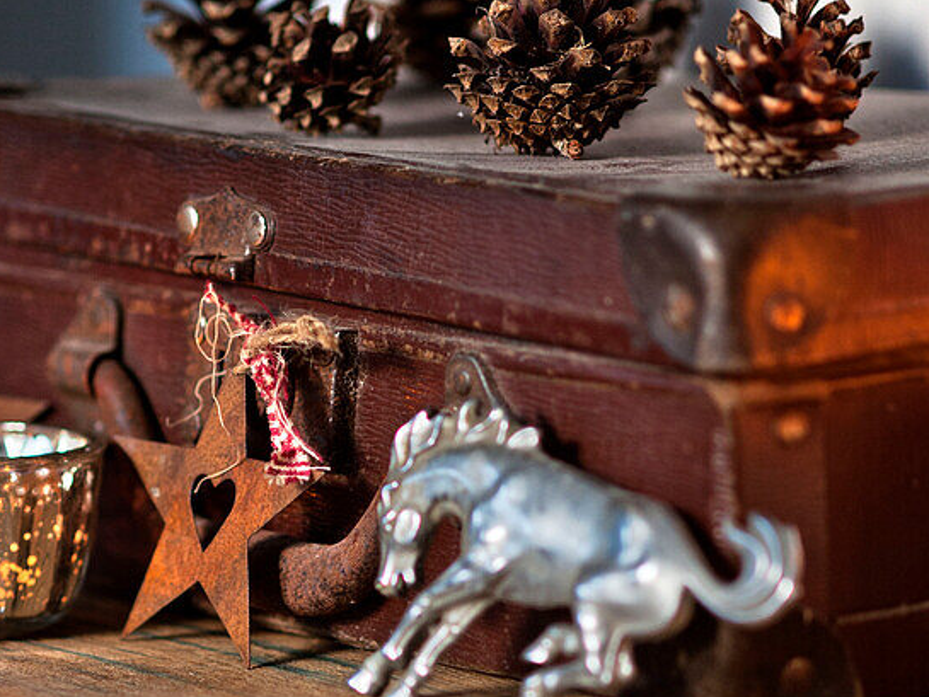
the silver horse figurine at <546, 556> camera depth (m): 0.784
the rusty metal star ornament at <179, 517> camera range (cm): 88.4
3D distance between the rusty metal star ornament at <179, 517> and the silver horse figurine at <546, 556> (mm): 135
